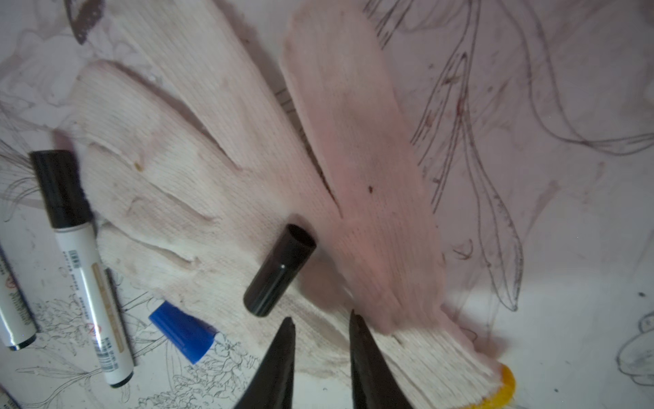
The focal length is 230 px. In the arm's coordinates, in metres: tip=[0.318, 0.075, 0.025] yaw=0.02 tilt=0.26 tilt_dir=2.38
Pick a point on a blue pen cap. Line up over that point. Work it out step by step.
Blue pen cap: at (183, 330)
Spot straight below the gripper: (327, 312)
Offset right in the image ≈ -0.077 m
Offset up in the image ≈ -0.021 m
Image right, in the arm's axes = (cos(yaw), sin(yaw)) = (cos(0.02), sin(0.02)) = (1.000, 0.020)
Image up, in the arm's axes = (-sin(yaw), cos(yaw)) = (-0.020, 1.000)
Move = offset right * image right + offset up * image up = -0.077 * (1.000, 0.020) + (-0.021) * (-0.020, 1.000) = (-0.077, -0.023) m
Target = tip + move = (0.318, 0.075) + (-0.077, -0.023) = (0.241, 0.052) m
Length of the move = sqrt((-0.077)^2 + (-0.023)^2) = 0.080 m
Lined up before moving (within 0.02 m)? 0.080 >= 0.02, so no
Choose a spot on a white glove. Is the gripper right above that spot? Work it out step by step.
White glove: at (198, 198)
Spot straight below the gripper: (327, 312)
Offset right in the image ≈ -0.057 m
Offset up in the image ≈ 0.048 m
Image right, in the arm's axes = (cos(yaw), sin(yaw)) = (cos(0.02), sin(0.02)) = (1.000, 0.020)
Image up, in the arm's axes = (-sin(yaw), cos(yaw)) = (-0.020, 1.000)
Move = offset right * image right + offset up * image up = -0.057 * (1.000, 0.020) + 0.048 * (-0.020, 1.000) = (-0.058, 0.047) m
Target = tip + move = (0.318, 0.075) + (-0.058, 0.047) = (0.260, 0.122) m
Length of the move = sqrt((-0.058)^2 + 0.047^2) = 0.075 m
Lined up (within 0.02 m)? 0.075 >= 0.02, so no
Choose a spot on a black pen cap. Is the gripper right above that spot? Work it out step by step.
Black pen cap: at (279, 271)
Spot straight below the gripper: (327, 312)
Offset right in the image ≈ -0.016 m
Offset up in the image ≈ 0.027 m
Image right, in the arm's axes = (cos(yaw), sin(yaw)) = (cos(0.02), sin(0.02)) = (1.000, 0.020)
Image up, in the arm's axes = (-sin(yaw), cos(yaw)) = (-0.020, 1.000)
Move = offset right * image right + offset up * image up = -0.016 * (1.000, 0.020) + 0.027 * (-0.020, 1.000) = (-0.017, 0.027) m
Target = tip + move = (0.318, 0.075) + (-0.017, 0.027) = (0.301, 0.102) m
Length of the move = sqrt((-0.017)^2 + 0.027^2) = 0.032 m
Lined up (within 0.02 m)? 0.032 >= 0.02, so no
